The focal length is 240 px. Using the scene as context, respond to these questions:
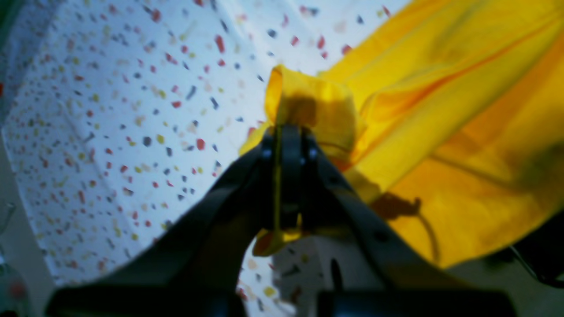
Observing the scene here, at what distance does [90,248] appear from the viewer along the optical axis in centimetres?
35.2

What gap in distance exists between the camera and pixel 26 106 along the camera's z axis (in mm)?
390

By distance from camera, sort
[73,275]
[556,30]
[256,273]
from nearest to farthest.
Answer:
[556,30]
[256,273]
[73,275]

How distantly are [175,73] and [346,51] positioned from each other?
0.196 metres

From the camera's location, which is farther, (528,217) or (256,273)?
(256,273)

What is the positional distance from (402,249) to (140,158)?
331 mm

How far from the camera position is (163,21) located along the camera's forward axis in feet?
0.924

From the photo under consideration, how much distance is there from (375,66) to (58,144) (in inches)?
18.17

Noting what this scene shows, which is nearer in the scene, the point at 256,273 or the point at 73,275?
the point at 256,273

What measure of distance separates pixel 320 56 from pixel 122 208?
320 mm

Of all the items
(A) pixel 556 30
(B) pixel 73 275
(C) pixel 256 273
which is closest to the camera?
(A) pixel 556 30

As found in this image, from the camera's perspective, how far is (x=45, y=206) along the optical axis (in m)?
0.387

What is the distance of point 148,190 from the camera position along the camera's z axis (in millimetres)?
306

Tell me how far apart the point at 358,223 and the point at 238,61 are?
230mm

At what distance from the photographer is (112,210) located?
33.2cm

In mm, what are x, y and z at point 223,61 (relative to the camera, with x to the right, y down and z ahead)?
(-68, -106, 256)

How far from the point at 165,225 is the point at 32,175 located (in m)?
0.298

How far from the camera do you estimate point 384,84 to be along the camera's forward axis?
18.2cm

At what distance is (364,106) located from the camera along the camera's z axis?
18.0 cm

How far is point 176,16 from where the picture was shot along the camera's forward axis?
0.900 feet

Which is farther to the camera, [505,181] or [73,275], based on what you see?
[73,275]

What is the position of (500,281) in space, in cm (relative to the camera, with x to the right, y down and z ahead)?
(15.0, 8.5, 16.5)

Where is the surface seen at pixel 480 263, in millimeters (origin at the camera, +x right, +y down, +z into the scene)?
(138, 72, 167)
